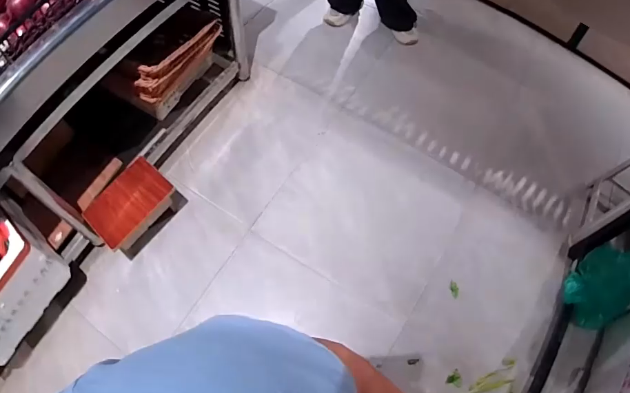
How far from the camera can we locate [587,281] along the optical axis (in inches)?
49.00

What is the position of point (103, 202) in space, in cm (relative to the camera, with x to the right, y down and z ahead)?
(-67.6, 2.8, 123.3)

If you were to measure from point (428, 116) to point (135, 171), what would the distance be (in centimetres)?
111.9

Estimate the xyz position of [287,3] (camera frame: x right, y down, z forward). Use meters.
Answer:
(-0.130, -0.886, 1.804)

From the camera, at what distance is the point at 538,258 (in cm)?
140.4

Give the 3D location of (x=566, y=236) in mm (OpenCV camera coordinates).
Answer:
(1002, 176, 1472)

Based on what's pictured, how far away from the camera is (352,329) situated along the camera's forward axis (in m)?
1.346

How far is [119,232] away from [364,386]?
40.68 inches

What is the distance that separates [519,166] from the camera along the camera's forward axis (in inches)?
62.84

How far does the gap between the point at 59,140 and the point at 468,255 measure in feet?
4.819

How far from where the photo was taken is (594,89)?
1.873 m

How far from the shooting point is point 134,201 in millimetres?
1221

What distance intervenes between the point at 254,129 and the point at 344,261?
0.581 meters

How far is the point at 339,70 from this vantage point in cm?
171.8

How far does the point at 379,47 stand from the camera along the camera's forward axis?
1.786 m

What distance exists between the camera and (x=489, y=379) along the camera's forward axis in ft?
4.105
